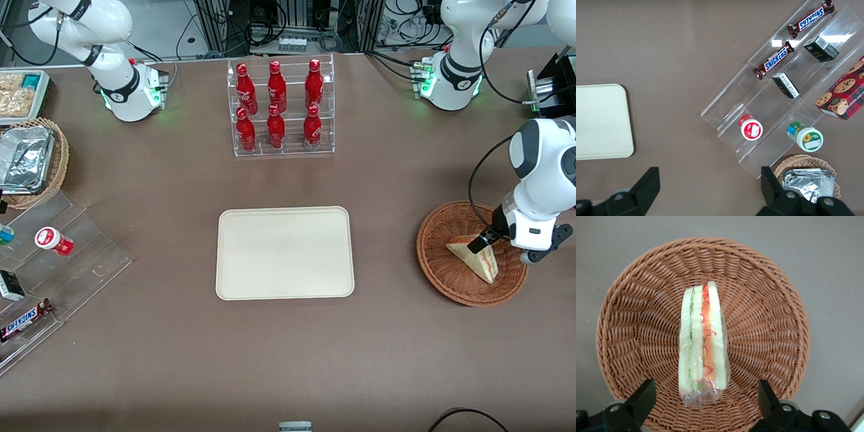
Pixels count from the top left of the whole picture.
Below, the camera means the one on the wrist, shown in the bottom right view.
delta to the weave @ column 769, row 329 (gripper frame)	9.2 centimeters to the right, 2.7 centimeters up, 12.6 centimeters forward
